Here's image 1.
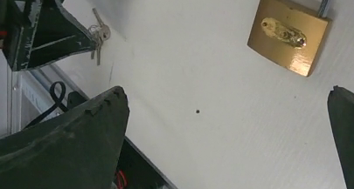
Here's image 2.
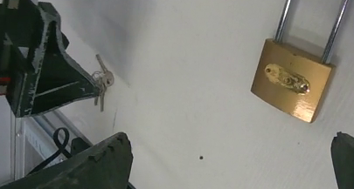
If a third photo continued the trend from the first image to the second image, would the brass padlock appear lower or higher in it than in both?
lower
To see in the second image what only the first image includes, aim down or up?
down
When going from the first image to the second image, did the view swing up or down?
up
